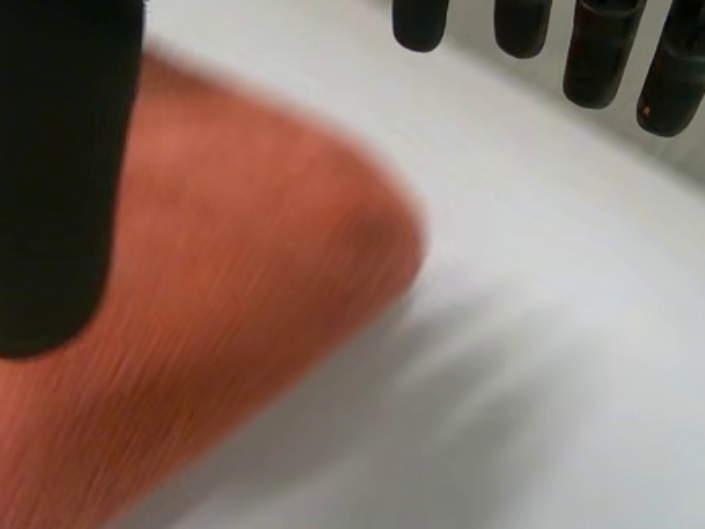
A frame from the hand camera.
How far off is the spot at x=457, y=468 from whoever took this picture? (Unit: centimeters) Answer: 21.9 cm
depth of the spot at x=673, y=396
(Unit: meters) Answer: 0.282 m
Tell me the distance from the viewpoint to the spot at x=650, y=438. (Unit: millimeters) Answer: 255 mm
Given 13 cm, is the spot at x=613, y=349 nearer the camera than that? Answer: Nope
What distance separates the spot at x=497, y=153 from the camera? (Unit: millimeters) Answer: 449 mm
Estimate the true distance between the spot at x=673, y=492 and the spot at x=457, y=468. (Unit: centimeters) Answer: 9.0 cm
